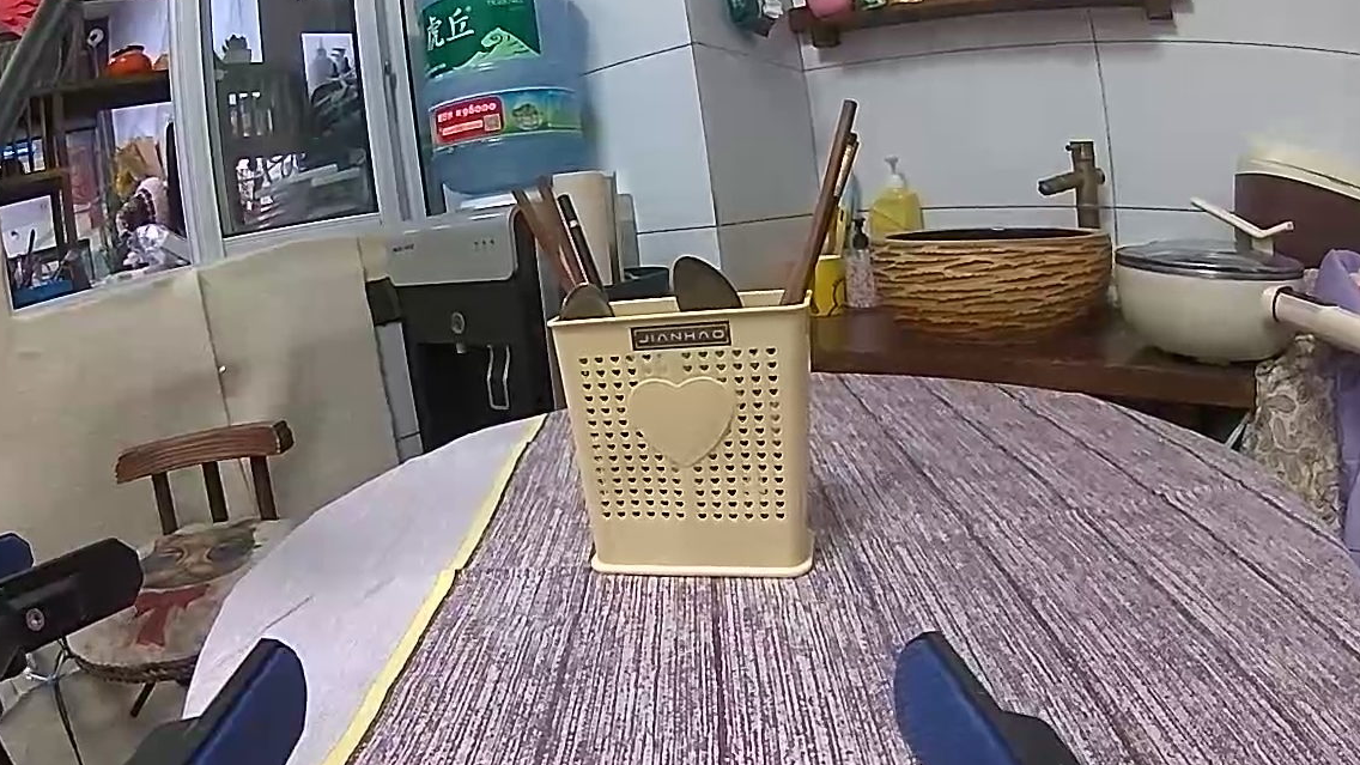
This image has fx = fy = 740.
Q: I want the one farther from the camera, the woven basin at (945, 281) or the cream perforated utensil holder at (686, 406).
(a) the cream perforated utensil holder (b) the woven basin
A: b
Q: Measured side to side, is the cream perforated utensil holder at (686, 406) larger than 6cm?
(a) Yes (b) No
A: a
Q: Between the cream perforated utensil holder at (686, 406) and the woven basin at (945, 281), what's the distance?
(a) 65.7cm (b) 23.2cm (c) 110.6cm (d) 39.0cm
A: a
